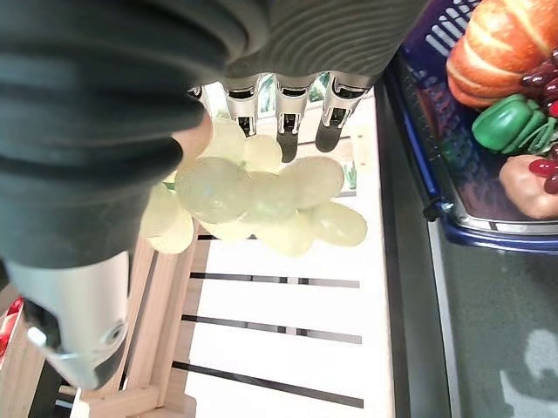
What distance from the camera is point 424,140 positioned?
37.3 cm

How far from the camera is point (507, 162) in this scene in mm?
393

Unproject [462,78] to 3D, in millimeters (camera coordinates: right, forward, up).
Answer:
(306, 435, 227)

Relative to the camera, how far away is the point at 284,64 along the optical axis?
0.282ft

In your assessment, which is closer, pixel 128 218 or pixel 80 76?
pixel 80 76

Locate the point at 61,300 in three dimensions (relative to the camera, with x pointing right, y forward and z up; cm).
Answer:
(-4.6, 6.2, -1.7)

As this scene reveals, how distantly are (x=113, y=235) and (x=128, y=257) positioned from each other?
0.010 meters

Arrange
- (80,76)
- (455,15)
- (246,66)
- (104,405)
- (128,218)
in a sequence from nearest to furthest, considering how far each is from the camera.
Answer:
(80,76) → (128,218) → (246,66) → (104,405) → (455,15)

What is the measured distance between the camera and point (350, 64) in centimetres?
8.9

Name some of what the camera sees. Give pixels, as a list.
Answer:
- grapes [254, 196]
- green pepper [506, 122]
- pumpkin [506, 52]

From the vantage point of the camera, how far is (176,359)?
459 millimetres

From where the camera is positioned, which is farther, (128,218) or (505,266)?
(505,266)

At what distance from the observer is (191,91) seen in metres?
0.063

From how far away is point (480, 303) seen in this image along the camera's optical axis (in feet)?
1.894

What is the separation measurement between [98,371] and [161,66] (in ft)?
0.269

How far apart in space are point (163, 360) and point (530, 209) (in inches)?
22.62

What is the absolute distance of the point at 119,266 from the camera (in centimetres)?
7.0

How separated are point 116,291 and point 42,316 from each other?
0.60 inches
